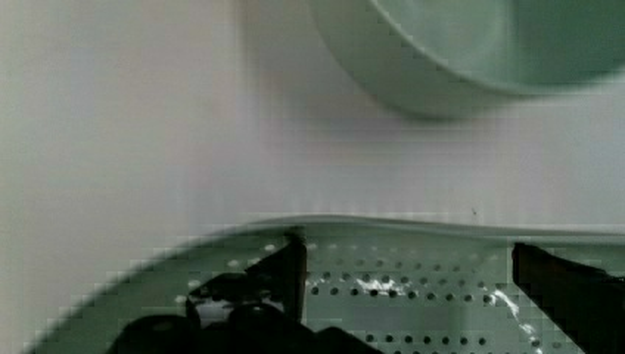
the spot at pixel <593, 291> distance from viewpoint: 12.5cm
